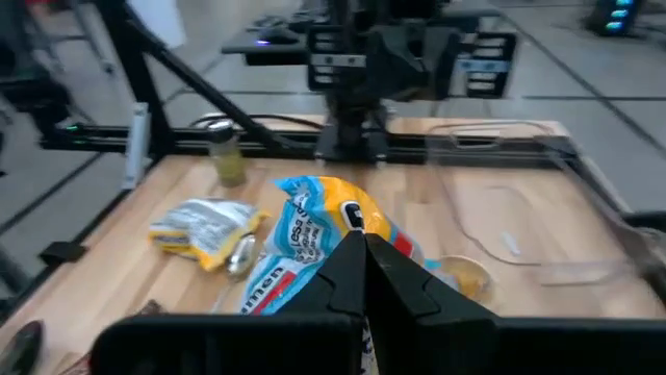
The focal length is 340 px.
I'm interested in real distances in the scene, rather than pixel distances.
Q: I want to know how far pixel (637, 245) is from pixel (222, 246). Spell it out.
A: Fifty-two centimetres.
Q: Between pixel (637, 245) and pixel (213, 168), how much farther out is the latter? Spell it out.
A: Twenty centimetres.
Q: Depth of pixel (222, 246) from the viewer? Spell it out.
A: Forty-two centimetres.
